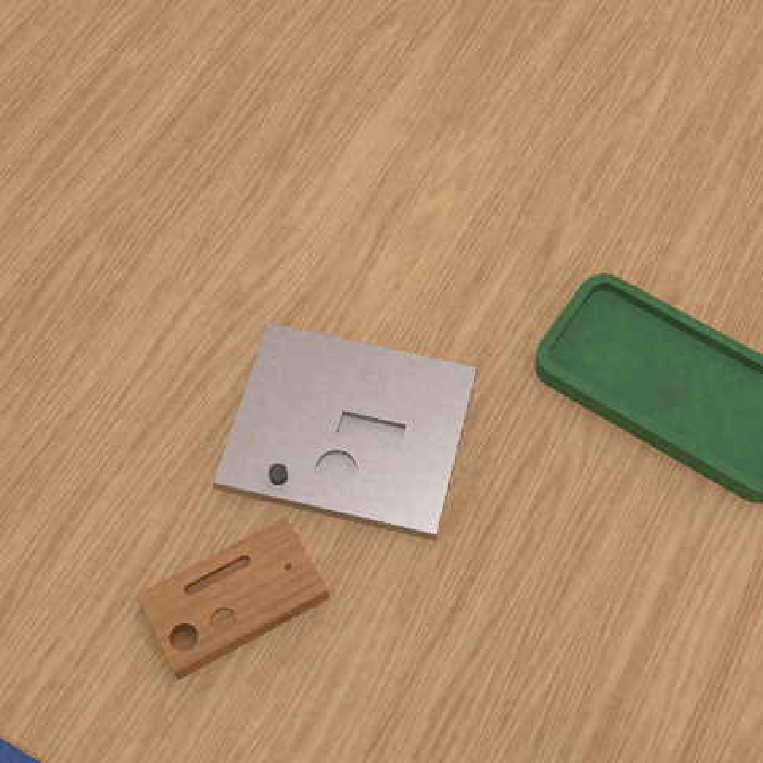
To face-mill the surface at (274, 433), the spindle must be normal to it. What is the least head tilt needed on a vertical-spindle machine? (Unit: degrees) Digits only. 0
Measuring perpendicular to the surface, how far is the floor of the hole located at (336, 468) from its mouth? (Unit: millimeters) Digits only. 6
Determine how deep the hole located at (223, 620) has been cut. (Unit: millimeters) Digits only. 4
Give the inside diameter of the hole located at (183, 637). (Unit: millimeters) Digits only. 16
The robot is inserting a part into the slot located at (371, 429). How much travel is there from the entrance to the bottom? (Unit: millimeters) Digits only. 7
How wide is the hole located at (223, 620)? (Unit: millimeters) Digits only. 15
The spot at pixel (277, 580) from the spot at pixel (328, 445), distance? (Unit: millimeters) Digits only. 95
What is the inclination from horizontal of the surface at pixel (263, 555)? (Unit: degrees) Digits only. 0
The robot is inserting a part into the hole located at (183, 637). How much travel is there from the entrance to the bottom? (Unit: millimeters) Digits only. 14
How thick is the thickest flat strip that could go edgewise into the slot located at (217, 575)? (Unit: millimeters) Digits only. 7
